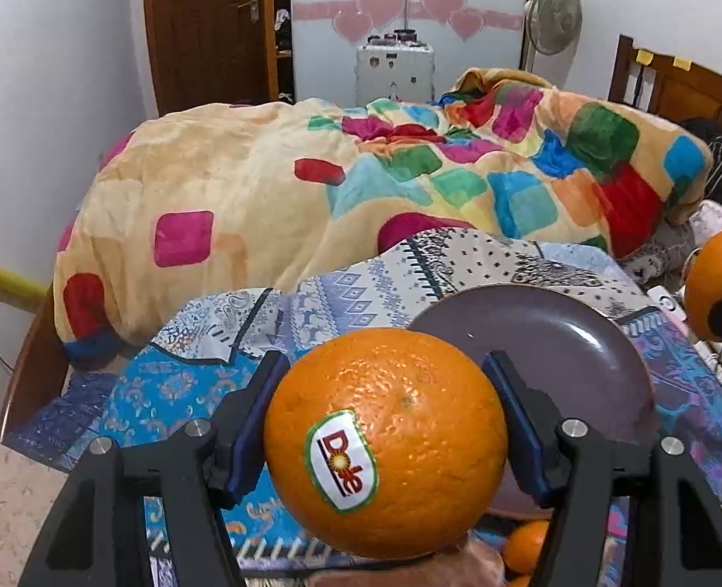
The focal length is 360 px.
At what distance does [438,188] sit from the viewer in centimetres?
51.6

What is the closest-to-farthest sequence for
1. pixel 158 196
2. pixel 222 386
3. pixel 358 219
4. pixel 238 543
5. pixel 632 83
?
pixel 238 543 < pixel 222 386 < pixel 358 219 < pixel 158 196 < pixel 632 83

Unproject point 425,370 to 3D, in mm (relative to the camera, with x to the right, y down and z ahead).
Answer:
(15, 18, 82)

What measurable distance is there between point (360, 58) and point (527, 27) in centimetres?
79.8

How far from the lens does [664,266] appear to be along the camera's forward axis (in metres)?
0.533

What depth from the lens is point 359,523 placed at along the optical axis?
0.217 ft

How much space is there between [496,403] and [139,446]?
8.9 cm

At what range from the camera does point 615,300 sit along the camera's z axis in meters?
0.273

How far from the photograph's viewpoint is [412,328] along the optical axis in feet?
0.851

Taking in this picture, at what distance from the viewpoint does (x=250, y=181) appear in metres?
0.502

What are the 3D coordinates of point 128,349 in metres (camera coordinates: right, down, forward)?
(-0.374, 0.096, 0.483)

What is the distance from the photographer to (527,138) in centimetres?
68.6

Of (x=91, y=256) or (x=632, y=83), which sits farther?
(x=632, y=83)

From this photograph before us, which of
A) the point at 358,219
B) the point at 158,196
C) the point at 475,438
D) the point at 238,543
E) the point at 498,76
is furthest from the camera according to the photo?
the point at 498,76

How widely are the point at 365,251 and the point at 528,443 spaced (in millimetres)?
348

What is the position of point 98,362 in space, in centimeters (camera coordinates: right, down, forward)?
(-42.6, 12.0, 46.1)

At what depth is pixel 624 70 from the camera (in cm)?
101.4

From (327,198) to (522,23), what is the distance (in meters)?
2.019

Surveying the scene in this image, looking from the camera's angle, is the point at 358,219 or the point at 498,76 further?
the point at 498,76

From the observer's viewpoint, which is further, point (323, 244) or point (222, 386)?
point (323, 244)

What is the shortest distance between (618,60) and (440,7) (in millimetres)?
980

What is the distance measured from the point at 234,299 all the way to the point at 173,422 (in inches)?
6.86

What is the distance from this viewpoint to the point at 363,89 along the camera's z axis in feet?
4.689
